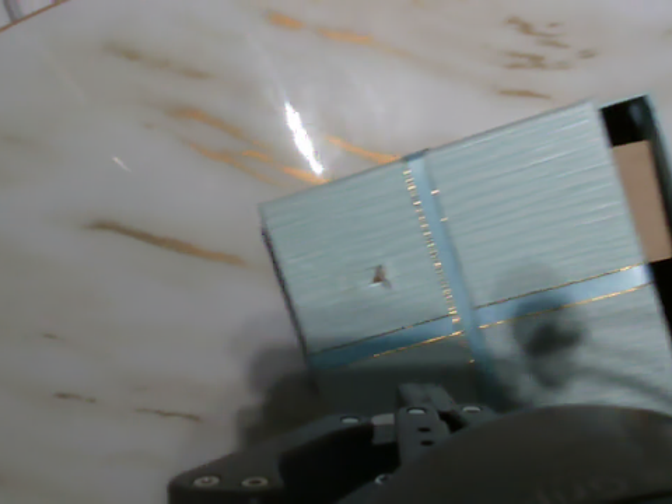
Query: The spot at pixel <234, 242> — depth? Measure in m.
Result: 0.356 metres.
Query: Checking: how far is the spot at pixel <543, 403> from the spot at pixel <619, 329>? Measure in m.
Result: 0.044 metres.
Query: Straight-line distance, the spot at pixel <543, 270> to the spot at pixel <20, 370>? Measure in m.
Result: 0.283 metres.
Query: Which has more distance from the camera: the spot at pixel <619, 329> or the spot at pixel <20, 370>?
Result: The spot at pixel <20, 370>.
